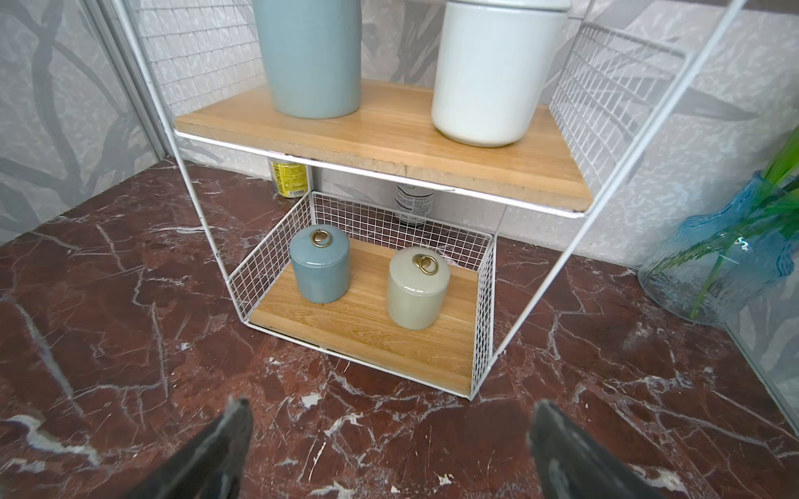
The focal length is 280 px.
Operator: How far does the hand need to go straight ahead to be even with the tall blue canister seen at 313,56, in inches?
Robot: 7.2 inches.
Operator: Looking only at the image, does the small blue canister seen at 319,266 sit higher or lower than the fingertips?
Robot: Higher.
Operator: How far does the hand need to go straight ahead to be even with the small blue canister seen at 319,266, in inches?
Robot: 9.3 inches.
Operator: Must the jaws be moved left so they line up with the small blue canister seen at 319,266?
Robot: Yes.
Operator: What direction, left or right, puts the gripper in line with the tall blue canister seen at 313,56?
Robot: Left.
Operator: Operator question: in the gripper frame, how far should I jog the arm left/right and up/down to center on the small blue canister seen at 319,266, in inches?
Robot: 3.5 inches to the left, then 3.2 inches down.
